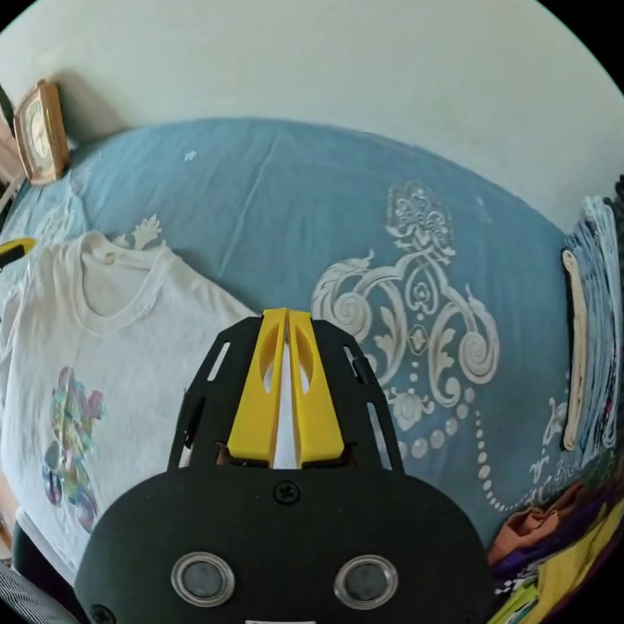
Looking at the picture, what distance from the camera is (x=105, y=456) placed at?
0.537ft

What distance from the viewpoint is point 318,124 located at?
317mm

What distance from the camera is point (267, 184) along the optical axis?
272 mm

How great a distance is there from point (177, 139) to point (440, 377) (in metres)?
0.566

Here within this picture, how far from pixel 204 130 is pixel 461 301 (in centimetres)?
50.2

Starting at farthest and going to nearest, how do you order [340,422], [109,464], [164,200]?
[164,200]
[109,464]
[340,422]

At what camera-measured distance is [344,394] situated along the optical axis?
0.246 feet

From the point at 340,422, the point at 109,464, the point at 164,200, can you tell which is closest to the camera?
the point at 340,422

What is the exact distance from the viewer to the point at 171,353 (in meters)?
0.205

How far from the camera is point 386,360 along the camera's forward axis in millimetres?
215

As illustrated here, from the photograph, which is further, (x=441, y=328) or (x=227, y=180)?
(x=227, y=180)

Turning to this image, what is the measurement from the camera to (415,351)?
0.219 meters

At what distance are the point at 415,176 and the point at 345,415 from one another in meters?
0.356

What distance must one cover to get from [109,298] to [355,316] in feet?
1.019

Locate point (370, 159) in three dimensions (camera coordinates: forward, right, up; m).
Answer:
(0.295, 0.094, 0.231)

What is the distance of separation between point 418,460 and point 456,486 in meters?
0.068

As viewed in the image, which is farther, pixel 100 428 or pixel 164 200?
pixel 164 200

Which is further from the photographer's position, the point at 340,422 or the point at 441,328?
the point at 441,328

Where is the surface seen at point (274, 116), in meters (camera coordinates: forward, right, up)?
(0.322, -0.059, 0.362)

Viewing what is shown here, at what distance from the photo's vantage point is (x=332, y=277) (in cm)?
23.8

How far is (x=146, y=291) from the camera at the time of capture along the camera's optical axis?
0.218m

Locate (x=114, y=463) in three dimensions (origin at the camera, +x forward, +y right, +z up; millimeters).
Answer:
(163, -230, -181)

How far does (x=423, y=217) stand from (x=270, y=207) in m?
0.200
